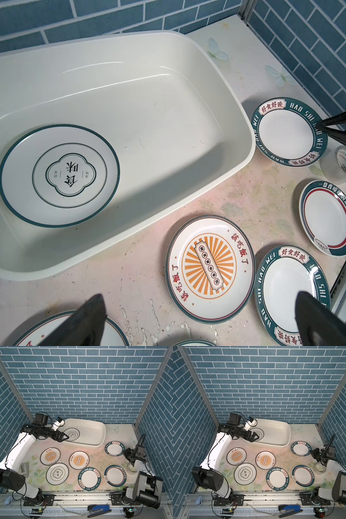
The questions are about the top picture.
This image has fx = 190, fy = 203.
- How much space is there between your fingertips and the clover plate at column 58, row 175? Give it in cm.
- 35.7 centimetres in a straight line.
